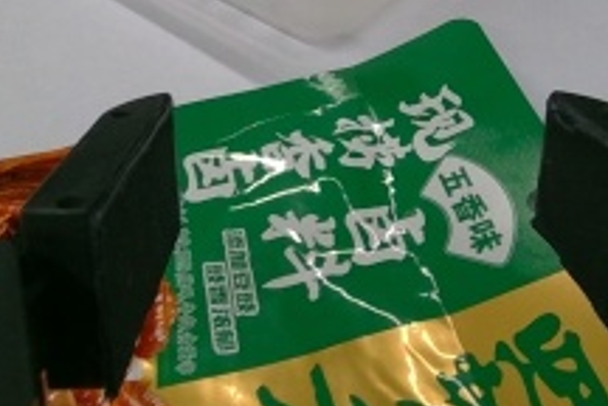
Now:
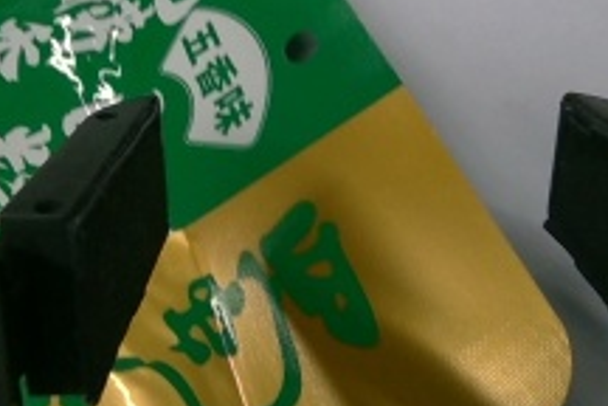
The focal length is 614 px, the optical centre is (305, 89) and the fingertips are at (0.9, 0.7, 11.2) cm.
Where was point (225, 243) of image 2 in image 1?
[483, 332]
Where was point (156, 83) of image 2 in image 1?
[418, 204]
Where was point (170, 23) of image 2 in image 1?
[427, 161]
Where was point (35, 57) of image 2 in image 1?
[322, 164]
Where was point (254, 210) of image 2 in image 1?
[508, 312]
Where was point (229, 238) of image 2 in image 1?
[486, 329]
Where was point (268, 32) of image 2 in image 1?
[512, 185]
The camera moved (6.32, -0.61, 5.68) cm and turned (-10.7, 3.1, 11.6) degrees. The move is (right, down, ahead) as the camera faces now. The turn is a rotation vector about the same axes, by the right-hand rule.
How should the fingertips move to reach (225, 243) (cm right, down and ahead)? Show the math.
Match in image 1: (483, 332)
Lens distortion: small
With the camera's turn undone = (483, 332) rotated by (10.7, -3.1, -11.6) degrees = (471, 171)
Shift in x = 471 - 225 = 246 px
Pixels from centre = 471 - 305 = 166 px
Depth = (focal length * move right - pixels from centre * move ahead) / shift = (614 * 6.32 - 166 * 5.68) / 246 = (3880.48 - 942.88) / 246 = 2937.6 / 246 = 11.9 cm
Right of the camera = (x - centre x) * depth / focal length = (225 - 305) * 11.9 / 614 = -1.6 cm
Down from the camera = (y - centre y) * depth / focal length = (243 - 89) * 11.9 / 614 = 3.0 cm
Offset = (right, down, depth) - fingertips = (-1.6, 3.0, 11.9) - (0.9, 0.7, 11.2) = (-2.5, 2.3, 0.7) cm
Is that point where the fingertips would close? no
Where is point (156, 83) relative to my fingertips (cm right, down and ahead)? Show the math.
Match in image 1: (418, 204)
Lens distortion: small
With the camera's turn undone = (418, 204) rotated by (10.7, -3.1, -11.6) degrees = (392, 67)
Shift in x = 392 - 156 = 236 px
Pixels from centre = 392 - 305 = 87 px
Depth = (focal length * move right - pixels from centre * move ahead) / shift = (614 * 6.32 - 87 * 5.68) / 236 = (3880.48 - 494.16) / 236 = 3386.32 / 236 = 14.3 cm
Right of the camera = (x - centre x) * depth / focal length = (156 - 305) * 14.3 / 614 = -3.5 cm
Down from the camera = (y - centre y) * depth / focal length = (83 - 89) * 14.3 / 614 = -0.1 cm
Offset = (right, down, depth) - fingertips = (-3.5, -0.1, 14.3) - (0.9, 0.7, 11.2) = (-4.4, -0.8, 3.1) cm
Is that point where the fingertips would close? no
